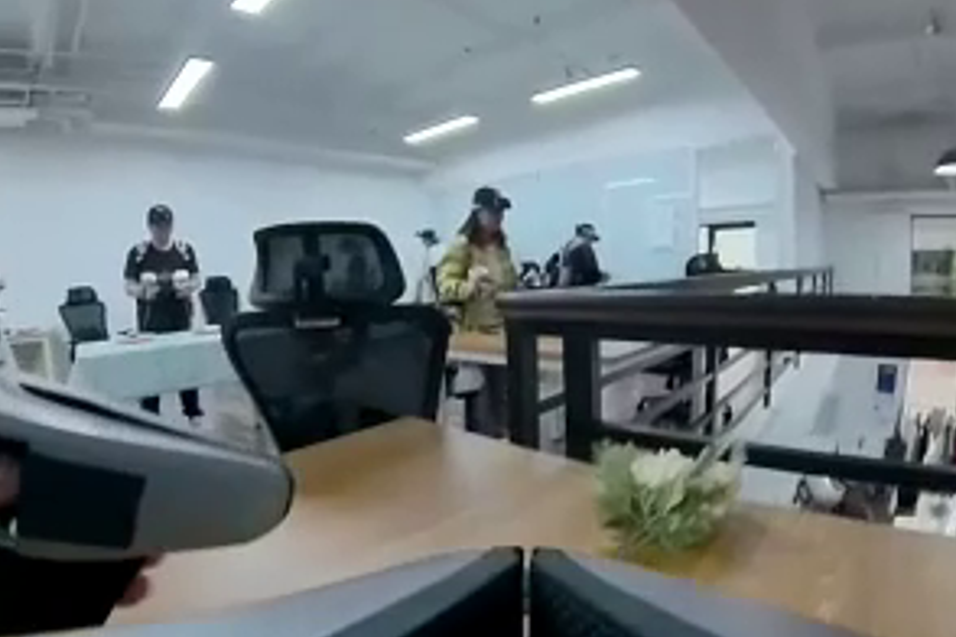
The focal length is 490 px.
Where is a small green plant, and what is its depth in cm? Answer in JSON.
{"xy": [664, 502], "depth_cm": 53.3}
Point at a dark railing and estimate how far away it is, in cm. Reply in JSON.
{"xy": [795, 316], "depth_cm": 63.8}
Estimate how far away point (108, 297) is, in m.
4.54
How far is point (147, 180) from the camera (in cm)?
474.0
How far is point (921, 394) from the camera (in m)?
6.14
